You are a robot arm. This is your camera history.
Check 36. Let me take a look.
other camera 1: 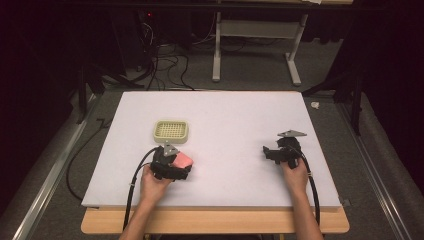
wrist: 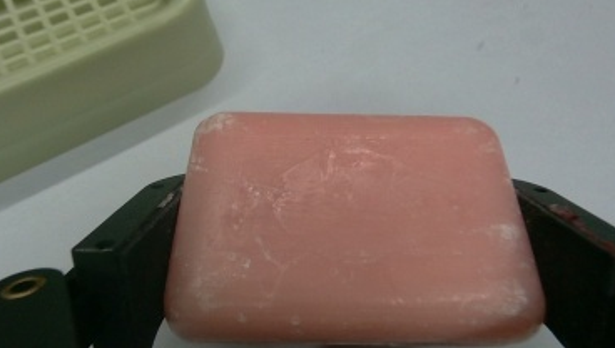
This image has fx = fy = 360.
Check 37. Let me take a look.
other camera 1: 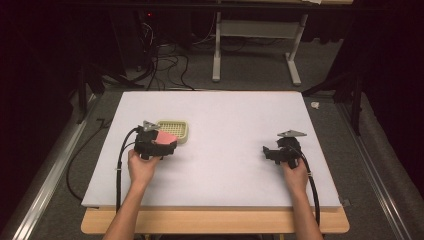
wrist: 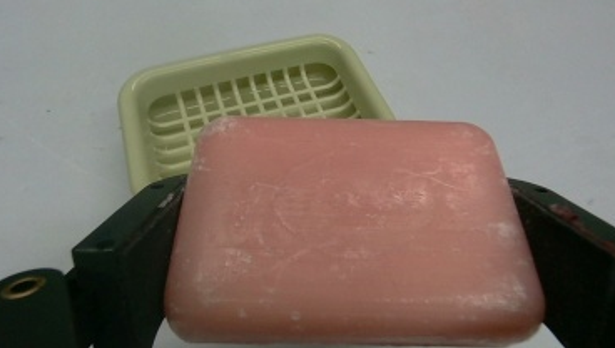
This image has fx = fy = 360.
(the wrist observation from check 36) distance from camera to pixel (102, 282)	2.5 inches
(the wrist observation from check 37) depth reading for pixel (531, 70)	9.6 inches
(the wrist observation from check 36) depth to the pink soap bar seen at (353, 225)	2.8 inches
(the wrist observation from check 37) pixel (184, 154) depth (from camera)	6.8 inches
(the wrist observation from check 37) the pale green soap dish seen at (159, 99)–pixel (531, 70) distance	9.3 inches
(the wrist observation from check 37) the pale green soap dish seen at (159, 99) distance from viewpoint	7.3 inches
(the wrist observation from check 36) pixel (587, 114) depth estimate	5.6 inches
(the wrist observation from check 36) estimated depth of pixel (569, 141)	5.4 inches
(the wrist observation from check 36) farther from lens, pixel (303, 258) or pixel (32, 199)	pixel (32, 199)
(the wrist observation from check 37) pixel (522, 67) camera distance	9.6 inches
